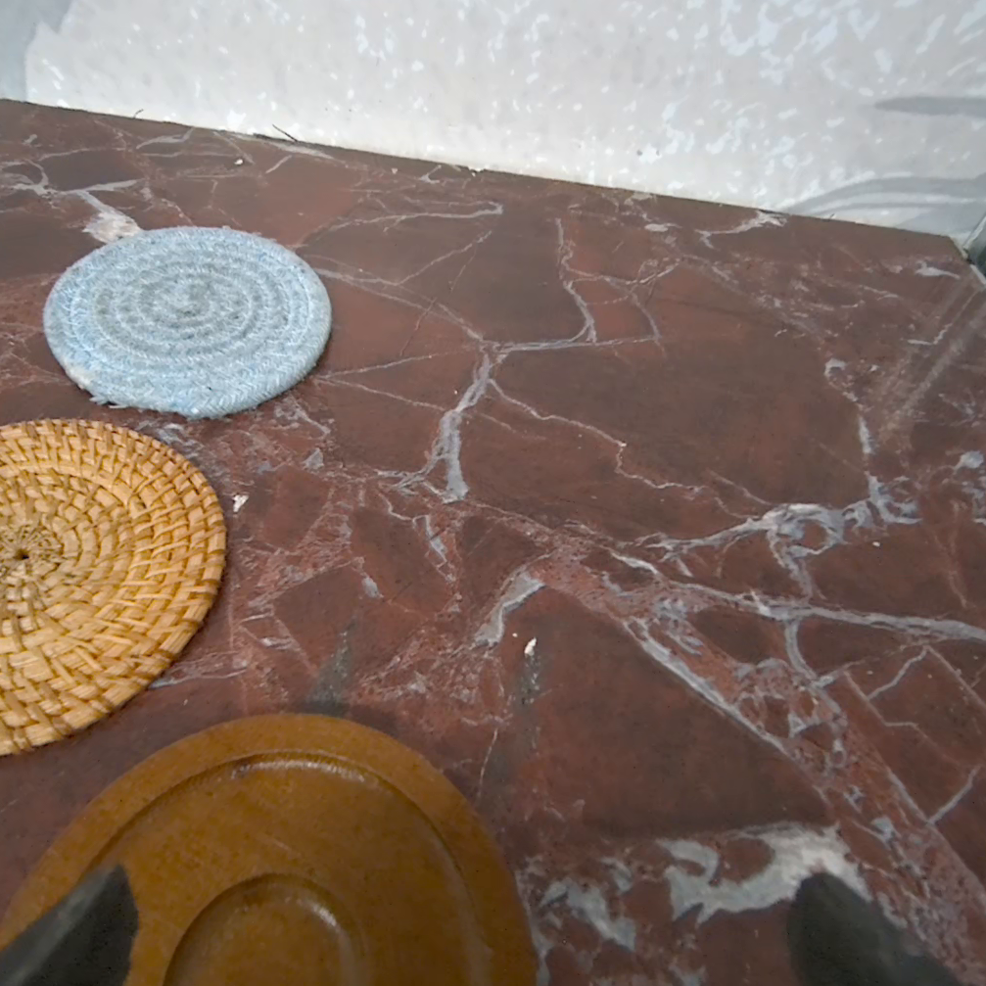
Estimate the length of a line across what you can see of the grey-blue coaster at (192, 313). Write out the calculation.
Real size ≈ 10.4 cm
Edge pixels: (45, 322), (329, 322)
Apparent size = 329 - 45 = 284 px
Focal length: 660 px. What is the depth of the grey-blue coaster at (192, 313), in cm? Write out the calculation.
Depth = focal length * real size / apparent size = 660 * 10.4 / 284 = 24.2 cm
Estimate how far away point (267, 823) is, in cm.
15.1
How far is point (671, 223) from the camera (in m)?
0.352
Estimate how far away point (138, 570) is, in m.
0.190
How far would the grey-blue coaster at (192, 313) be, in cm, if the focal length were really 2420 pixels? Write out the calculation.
Depth = focal length * real size / apparent size = 2420 * 10.4 / 284 = 88.6 cm
